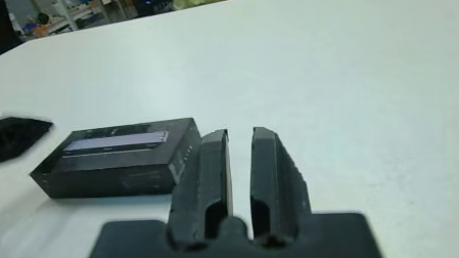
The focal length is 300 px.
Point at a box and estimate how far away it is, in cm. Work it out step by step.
Position in the image: (108, 174)
Opposite edges: (31, 172), (187, 154)
Size in the image = sqrt((187 - 31)^2 + (172 - 154)^2) = 157 px
Actual size: about 11.4 cm
Depth = focal length * actual size / size in the image = 300 * 11.4 / 157 = 21.8 cm
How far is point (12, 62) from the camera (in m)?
0.654
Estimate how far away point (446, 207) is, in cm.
14.8
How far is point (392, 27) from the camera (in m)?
0.339
